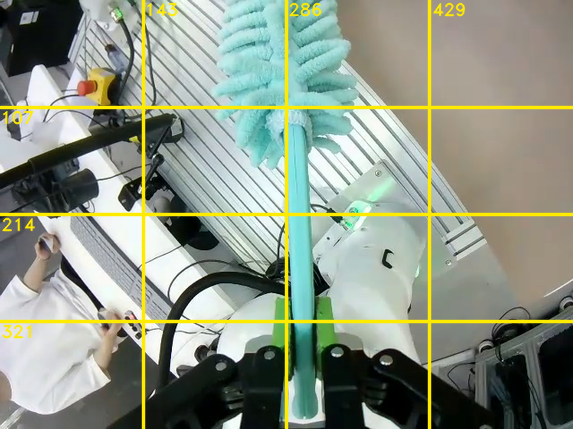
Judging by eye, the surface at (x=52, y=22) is 98.7cm from the camera.
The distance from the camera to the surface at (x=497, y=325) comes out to 121.3cm.
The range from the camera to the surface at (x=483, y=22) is 26.0cm.
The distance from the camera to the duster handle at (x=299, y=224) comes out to 13.3cm.
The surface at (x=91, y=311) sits 111.3cm from the camera.
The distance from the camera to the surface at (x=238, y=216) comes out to 69.2cm.
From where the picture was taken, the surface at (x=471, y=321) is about 127.6cm away.
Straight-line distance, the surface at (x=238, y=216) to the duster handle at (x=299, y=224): 56.6cm.
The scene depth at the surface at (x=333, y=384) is 8.6cm.
